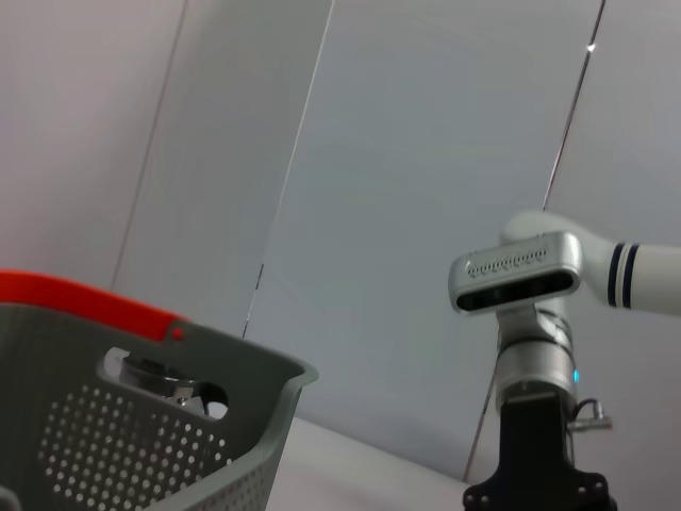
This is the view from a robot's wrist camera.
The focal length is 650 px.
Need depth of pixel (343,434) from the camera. 0.969 meters.
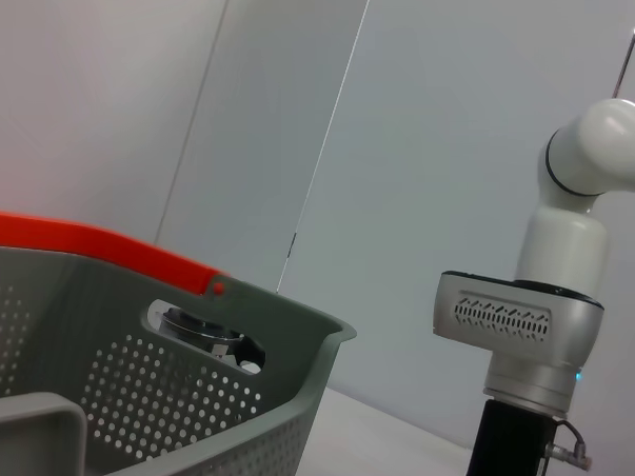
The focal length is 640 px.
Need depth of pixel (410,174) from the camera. 0.946 meters.
